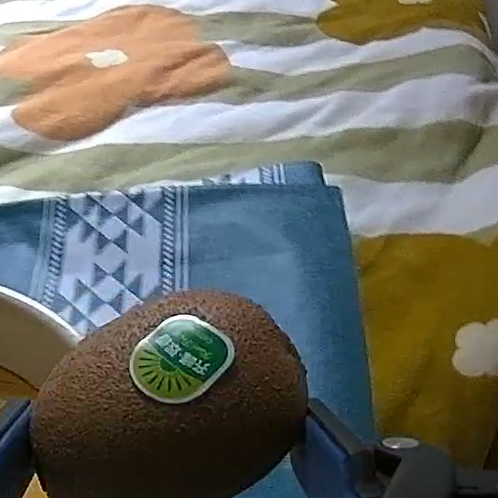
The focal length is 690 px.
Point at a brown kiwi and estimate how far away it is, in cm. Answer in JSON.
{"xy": [122, 457], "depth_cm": 12.1}
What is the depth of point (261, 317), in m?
0.137
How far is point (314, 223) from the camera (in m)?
0.311
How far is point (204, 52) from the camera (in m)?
0.809
